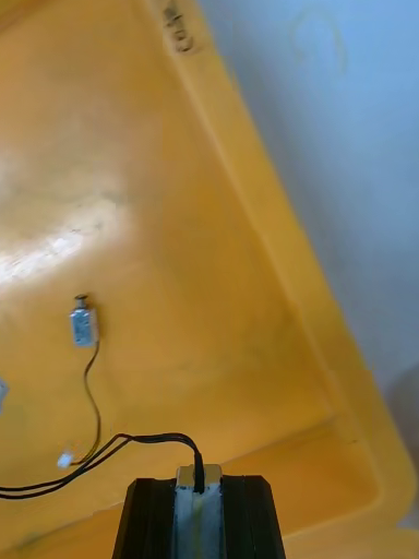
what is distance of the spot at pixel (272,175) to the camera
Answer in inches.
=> 6.2 inches
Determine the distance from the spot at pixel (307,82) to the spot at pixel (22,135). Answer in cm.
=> 14.8 centimeters
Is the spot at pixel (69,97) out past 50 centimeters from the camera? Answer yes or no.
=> no
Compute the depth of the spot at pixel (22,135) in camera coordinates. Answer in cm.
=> 22.3 centimeters
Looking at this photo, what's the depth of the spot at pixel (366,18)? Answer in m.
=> 0.205 meters
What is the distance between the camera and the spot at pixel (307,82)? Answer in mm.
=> 212 millimeters
